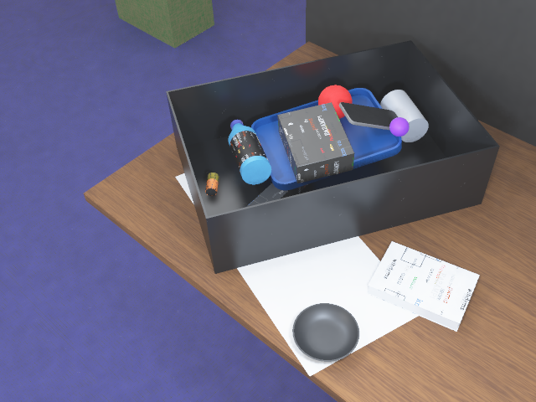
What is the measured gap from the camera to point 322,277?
4.103 ft

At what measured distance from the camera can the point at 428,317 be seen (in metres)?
1.175

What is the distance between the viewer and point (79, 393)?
2.092 metres

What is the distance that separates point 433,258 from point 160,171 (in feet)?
2.143

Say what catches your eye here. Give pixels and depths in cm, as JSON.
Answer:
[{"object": "battery", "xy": [212, 184], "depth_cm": 139.9}, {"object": "bottle", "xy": [249, 153], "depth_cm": 133.1}]

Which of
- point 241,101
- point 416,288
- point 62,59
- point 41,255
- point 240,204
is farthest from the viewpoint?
point 62,59

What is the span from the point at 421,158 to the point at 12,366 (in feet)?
5.182

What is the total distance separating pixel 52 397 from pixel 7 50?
2.189m

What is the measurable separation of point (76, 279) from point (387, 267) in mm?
1542

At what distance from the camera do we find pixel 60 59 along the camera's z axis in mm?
3424

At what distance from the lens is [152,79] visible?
128.95 inches

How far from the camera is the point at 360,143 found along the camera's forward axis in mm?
1410

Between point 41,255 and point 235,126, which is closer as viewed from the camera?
point 235,126

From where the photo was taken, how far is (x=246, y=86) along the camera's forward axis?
4.777ft

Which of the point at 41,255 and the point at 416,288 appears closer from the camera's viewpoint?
the point at 416,288

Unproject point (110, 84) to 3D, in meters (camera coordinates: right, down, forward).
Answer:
(-0.821, -0.608, 3.258)

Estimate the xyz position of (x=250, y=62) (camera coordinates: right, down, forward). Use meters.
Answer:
(-0.092, -0.741, 3.347)

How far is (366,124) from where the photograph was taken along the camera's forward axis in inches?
53.50
